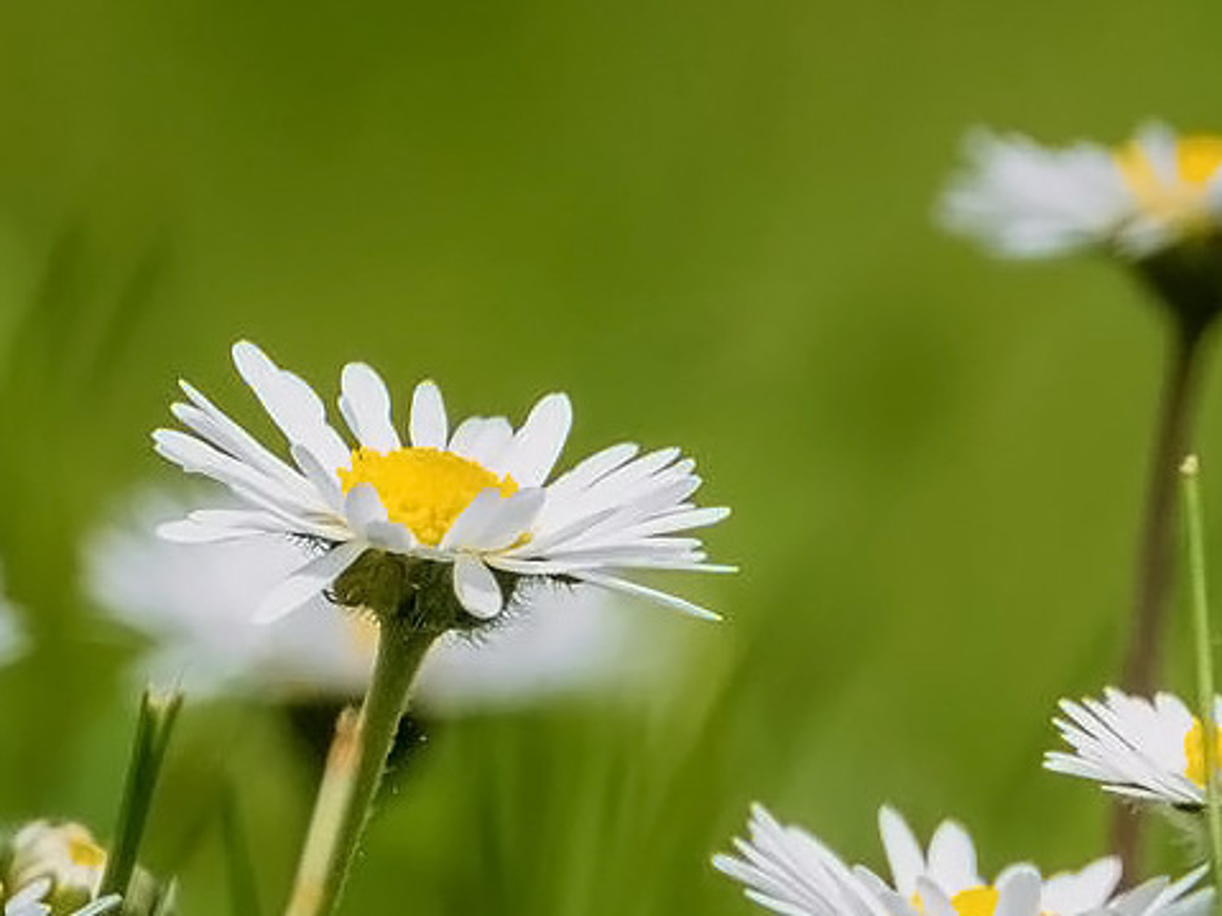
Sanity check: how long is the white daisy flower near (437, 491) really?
2.3 cm.
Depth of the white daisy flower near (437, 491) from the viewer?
21.1 cm.
